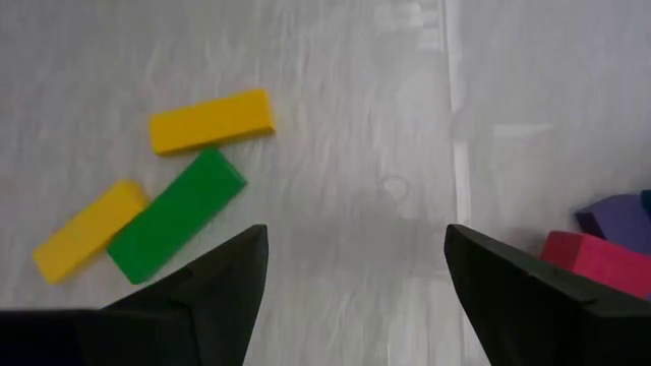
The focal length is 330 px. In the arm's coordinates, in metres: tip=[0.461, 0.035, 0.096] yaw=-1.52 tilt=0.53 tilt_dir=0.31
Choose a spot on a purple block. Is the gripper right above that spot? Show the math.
Purple block: pixel (615, 220)
Where the gripper would land: (365, 237)
Gap right in the image: about 0.130 m
Gap up in the image: about 0.008 m
Image right, in the arm's axes = (cos(yaw), sin(yaw)) = (cos(-1.52), sin(-1.52)) = (0.051, -0.999)
Image up, in the arm's axes = (-sin(yaw), cos(yaw)) = (0.999, 0.051)
Move = gap right * image right + gap up * image up = 0.130 * (0.051, -0.999) + 0.008 * (0.999, 0.051) = (0.015, -0.129) m
Goal = tip + move = (0.461, 0.035) + (0.015, -0.129) = (0.476, -0.094) m
Distance to move = sqrt(0.015^2 + (-0.129)^2) = 0.130 m
Lined up (within 0.02 m)? 0.130 >= 0.02, so no
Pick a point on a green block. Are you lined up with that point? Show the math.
Green block: pixel (209, 183)
Where the gripper would land: (365, 237)
Gap right in the image: about -0.092 m
Gap up in the image: about 0.031 m
Image right, in the arm's axes = (cos(yaw), sin(yaw)) = (cos(-1.52), sin(-1.52)) = (0.051, -0.999)
Image up, in the arm's axes = (-sin(yaw), cos(yaw)) = (0.999, 0.051)
Move = gap right * image right + gap up * image up = -0.092 * (0.051, -0.999) + 0.031 * (0.999, 0.051) = (0.026, 0.093) m
Goal = tip + move = (0.461, 0.035) + (0.026, 0.093) = (0.487, 0.128) m
Distance to move = sqrt(0.026^2 + 0.093^2) = 0.097 m
Lined up (within 0.02 m)? 0.097 >= 0.02, so no
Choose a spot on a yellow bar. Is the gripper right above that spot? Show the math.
Yellow bar: pixel (82, 238)
Where the gripper would land: (365, 237)
Gap right in the image: about -0.173 m
Gap up in the image: about -0.002 m
Image right, in the arm's axes = (cos(yaw), sin(yaw)) = (cos(-1.52), sin(-1.52)) = (0.051, -0.999)
Image up, in the arm's axes = (-sin(yaw), cos(yaw)) = (0.999, 0.051)
Move = gap right * image right + gap up * image up = -0.173 * (0.051, -0.999) + (-0.002) * (0.999, 0.051) = (-0.011, 0.173) m
Goal = tip + move = (0.461, 0.035) + (-0.011, 0.173) = (0.450, 0.208) m
Distance to move = sqrt((-0.011)^2 + 0.173^2) = 0.173 m
Lined up (within 0.02 m)? 0.173 >= 0.02, so no
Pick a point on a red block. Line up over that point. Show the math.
Red block: pixel (582, 253)
Where the gripper would land: (365, 237)
Gap right in the image: about 0.096 m
Gap up in the image: about -0.007 m
Image right, in the arm's axes = (cos(yaw), sin(yaw)) = (cos(-1.52), sin(-1.52)) = (0.051, -0.999)
Image up, in the arm's axes = (-sin(yaw), cos(yaw)) = (0.999, 0.051)
Move = gap right * image right + gap up * image up = 0.096 * (0.051, -0.999) + (-0.007) * (0.999, 0.051) = (-0.002, -0.096) m
Goal = tip + move = (0.461, 0.035) + (-0.002, -0.096) = (0.459, -0.061) m
Distance to move = sqrt((-0.002)^2 + (-0.096)^2) = 0.096 m
Lined up to begin with (within 0.02 m)? 0.096 >= 0.02, so no
